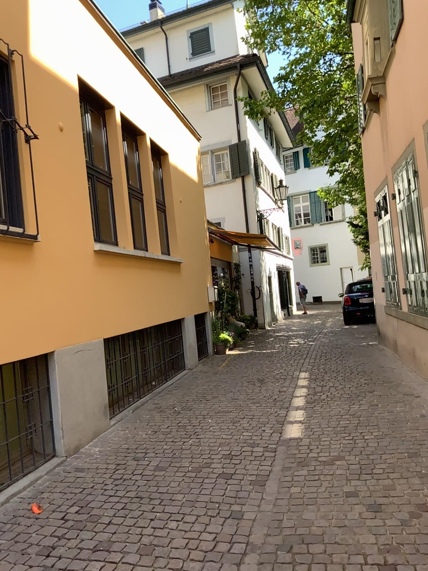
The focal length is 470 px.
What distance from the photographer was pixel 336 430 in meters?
4.60

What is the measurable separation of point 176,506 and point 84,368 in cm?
209

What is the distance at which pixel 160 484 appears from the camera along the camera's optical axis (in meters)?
3.73

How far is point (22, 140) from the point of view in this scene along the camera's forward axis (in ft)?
14.2

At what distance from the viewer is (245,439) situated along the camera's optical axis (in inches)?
182

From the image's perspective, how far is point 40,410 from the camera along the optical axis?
4.43 meters

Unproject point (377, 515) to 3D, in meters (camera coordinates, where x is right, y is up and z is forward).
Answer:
(1.00, -1.43, 2.94)

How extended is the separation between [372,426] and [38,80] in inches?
186

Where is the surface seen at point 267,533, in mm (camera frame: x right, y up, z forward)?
(321, -1517, 2891)

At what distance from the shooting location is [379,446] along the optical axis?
4055 millimetres

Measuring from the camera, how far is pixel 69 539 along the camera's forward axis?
2984 mm

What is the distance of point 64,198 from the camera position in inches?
196

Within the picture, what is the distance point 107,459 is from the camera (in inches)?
171

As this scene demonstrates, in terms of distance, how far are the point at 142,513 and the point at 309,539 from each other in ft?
3.84

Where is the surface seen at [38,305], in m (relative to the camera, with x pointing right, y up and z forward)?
(-1.60, -0.20, 4.28)

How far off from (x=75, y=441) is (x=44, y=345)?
43.2 inches
